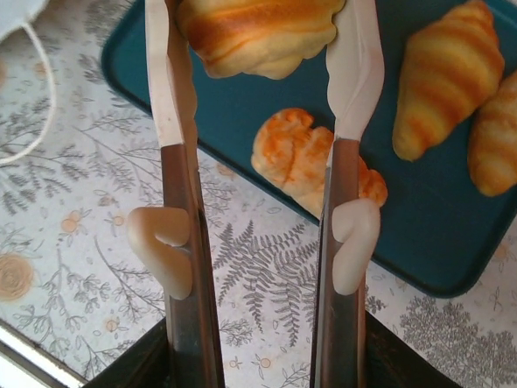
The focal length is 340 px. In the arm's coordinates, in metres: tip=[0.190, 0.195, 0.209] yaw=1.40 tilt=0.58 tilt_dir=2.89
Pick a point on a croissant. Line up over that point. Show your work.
Croissant: pixel (452, 69)
Going straight down, the gripper lands at: (251, 277)
Error right in the image ~ 0.158 m
Error up in the image ~ 0.159 m
Image right, in the arm's axes = (cos(yaw), sin(yaw)) = (cos(1.40), sin(1.40)) = (0.170, 0.985)
Image up, in the arm's axes = (-sin(yaw), cos(yaw)) = (-0.985, 0.170)
Move = error right * image right + error up * image up = 0.158 * (0.170, 0.985) + 0.159 * (-0.985, 0.170) = (-0.130, 0.183) m
New position = tip + move = (0.190, 0.195) + (-0.130, 0.183) = (0.060, 0.378) m
Length of the move = sqrt((-0.130)**2 + 0.183**2) = 0.224 m
Lined up already (within 0.02 m)? 0.224 >= 0.02, so no
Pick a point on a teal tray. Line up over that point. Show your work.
Teal tray: pixel (443, 229)
Going straight down, the gripper lands at: (251, 277)
Error right in the image ~ 0.171 m
Error up in the image ~ 0.038 m
Image right, in the arm's axes = (cos(yaw), sin(yaw)) = (cos(1.40), sin(1.40)) = (0.170, 0.985)
Image up, in the arm's axes = (-sin(yaw), cos(yaw)) = (-0.985, 0.170)
Move = error right * image right + error up * image up = 0.171 * (0.170, 0.985) + 0.038 * (-0.985, 0.170) = (-0.008, 0.175) m
New position = tip + move = (0.190, 0.195) + (-0.008, 0.175) = (0.182, 0.370) m
Length of the move = sqrt((-0.008)**2 + 0.175**2) = 0.175 m
Lined up already (within 0.02 m)? 0.175 >= 0.02, so no
